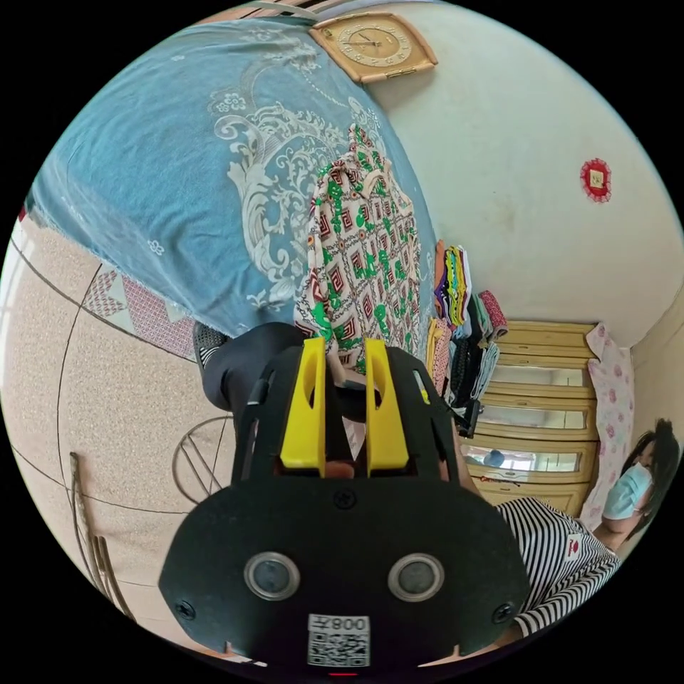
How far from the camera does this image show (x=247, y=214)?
19.0 cm

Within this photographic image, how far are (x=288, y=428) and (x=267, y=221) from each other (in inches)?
9.93

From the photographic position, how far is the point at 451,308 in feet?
3.792

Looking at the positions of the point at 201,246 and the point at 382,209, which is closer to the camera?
the point at 201,246

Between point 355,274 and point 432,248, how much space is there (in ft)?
3.332

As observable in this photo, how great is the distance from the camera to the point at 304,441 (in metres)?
0.067

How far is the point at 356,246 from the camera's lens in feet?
1.324

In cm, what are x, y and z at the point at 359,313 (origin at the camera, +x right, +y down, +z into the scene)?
(3.3, -6.8, 40.0)

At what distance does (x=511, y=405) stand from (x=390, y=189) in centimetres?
201.4

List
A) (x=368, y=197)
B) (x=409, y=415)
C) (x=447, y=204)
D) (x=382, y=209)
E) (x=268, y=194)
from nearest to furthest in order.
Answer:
(x=409, y=415) < (x=268, y=194) < (x=368, y=197) < (x=382, y=209) < (x=447, y=204)

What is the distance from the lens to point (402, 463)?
61 millimetres

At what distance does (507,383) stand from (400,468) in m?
2.186

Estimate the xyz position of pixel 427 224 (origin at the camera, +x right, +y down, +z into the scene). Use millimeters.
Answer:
(506, -730, 1007)

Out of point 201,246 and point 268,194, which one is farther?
point 268,194

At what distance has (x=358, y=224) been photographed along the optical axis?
0.404 metres

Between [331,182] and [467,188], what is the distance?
105.4 centimetres

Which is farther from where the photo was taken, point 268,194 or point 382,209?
point 382,209

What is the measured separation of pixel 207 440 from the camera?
68.8 centimetres

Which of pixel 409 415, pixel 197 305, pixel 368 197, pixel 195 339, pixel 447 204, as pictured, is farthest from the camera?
pixel 447 204

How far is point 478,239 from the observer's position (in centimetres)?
108.5

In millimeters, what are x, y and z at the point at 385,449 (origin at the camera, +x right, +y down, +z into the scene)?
(15, 36, 65)

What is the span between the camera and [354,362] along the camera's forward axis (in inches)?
16.90

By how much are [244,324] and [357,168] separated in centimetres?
47.3
